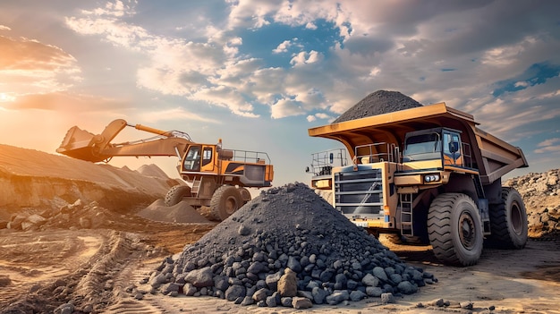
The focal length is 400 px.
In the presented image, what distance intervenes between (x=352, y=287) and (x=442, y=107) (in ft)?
15.3

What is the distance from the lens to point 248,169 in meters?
20.8

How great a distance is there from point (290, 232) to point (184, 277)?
2068 mm

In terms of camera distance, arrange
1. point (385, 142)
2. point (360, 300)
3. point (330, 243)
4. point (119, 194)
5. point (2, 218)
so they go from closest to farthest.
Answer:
1. point (360, 300)
2. point (330, 243)
3. point (385, 142)
4. point (2, 218)
5. point (119, 194)

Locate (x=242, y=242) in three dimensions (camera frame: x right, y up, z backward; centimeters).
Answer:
(-69, -160, -743)

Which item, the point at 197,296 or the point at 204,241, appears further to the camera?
the point at 204,241

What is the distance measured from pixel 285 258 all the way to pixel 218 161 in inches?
516

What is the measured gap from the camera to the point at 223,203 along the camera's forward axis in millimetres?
18750

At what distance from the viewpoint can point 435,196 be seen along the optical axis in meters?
9.79

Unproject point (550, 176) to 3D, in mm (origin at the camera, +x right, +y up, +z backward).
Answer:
(19173, -1394, -28266)

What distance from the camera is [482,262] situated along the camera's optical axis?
9.41 metres

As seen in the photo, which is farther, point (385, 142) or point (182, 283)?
point (385, 142)

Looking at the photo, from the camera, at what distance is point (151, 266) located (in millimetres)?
9500

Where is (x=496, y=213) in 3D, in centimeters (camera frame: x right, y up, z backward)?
(633, -165, -1165)

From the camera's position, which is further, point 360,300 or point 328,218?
point 328,218

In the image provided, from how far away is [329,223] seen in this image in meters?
7.98

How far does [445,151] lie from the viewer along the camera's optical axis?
9344 millimetres

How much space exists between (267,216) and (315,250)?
143 cm

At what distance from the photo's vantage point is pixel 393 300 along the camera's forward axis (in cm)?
609

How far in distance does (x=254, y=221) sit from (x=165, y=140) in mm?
13861

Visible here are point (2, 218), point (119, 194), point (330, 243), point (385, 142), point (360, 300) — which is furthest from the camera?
point (119, 194)

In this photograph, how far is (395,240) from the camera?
1292 cm

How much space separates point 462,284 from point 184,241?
890cm
